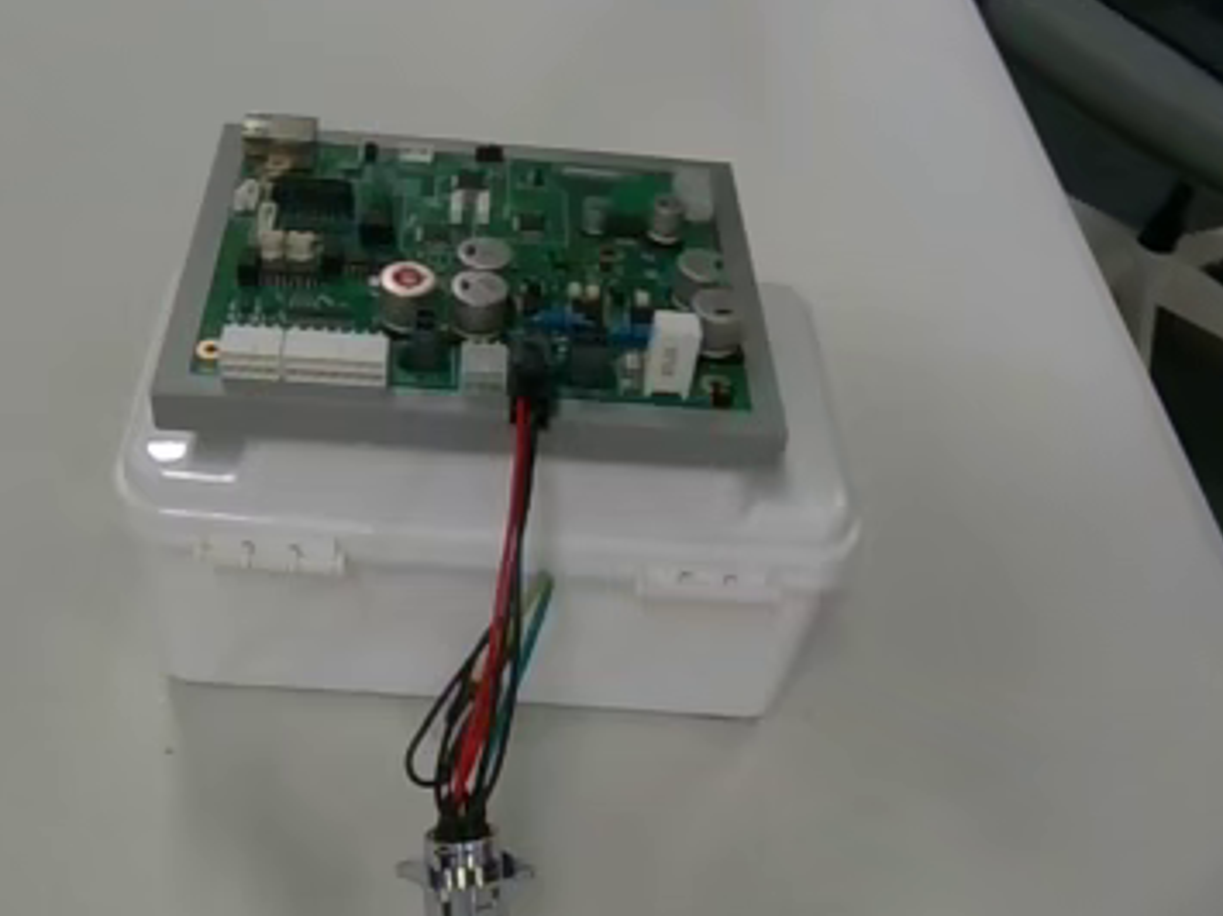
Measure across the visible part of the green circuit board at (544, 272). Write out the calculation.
Physical size ~ 17.2 cm
Opposite edges: (219, 250), (731, 286)
Apparent size = sqrt((731 - 219)**2 + (286 - 250)**2) = 513 px
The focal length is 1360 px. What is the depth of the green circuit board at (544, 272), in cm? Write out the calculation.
Distance = focal length * physical size / apparent size = 1360 * 17.2 / 513 = 45.6 cm
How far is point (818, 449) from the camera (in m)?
0.473
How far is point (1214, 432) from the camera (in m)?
1.778
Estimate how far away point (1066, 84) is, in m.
1.518
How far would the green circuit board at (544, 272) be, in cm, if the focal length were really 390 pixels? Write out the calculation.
Distance = focal length * physical size / apparent size = 390 * 17.2 / 513 = 13.1 cm
